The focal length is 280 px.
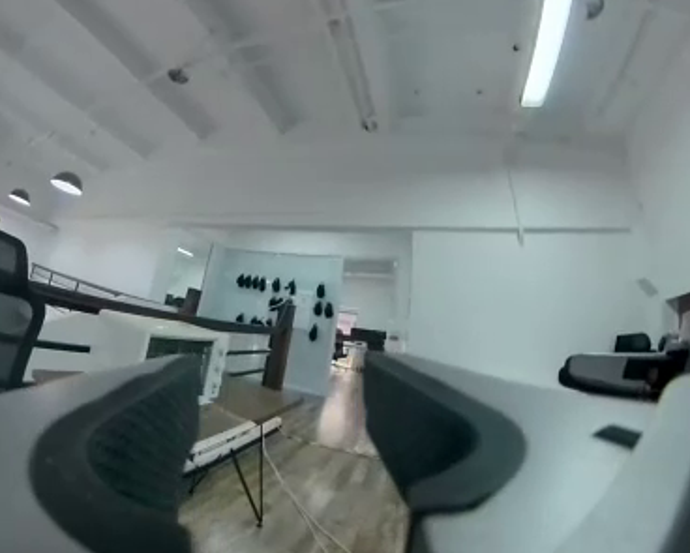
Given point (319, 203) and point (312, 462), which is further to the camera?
point (319, 203)

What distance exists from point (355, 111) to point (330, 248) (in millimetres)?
2583

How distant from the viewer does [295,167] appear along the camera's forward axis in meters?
3.257

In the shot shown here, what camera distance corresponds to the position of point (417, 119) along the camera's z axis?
294.8 centimetres

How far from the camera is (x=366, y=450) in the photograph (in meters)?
2.513

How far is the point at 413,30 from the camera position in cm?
187.5

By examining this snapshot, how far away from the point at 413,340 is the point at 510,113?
2555 mm

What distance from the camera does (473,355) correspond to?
2550mm

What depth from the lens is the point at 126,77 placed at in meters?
2.355

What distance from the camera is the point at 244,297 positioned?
5.160 m

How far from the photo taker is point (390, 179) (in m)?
2.957

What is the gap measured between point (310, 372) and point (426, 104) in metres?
4.229

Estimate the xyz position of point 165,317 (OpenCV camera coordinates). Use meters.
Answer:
(-0.953, 0.259, 1.355)

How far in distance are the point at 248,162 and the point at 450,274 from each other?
285.2 centimetres

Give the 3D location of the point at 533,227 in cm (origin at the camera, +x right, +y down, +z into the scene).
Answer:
(181.5, -39.7, 254.2)

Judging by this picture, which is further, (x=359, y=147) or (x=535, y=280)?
(x=359, y=147)

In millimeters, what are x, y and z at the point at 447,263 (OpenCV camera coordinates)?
(972, -107, 2715)

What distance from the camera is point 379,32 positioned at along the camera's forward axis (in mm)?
1869

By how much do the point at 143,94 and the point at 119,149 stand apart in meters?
1.649

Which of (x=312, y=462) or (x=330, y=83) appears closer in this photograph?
(x=312, y=462)

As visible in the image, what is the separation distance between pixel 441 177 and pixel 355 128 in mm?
1217
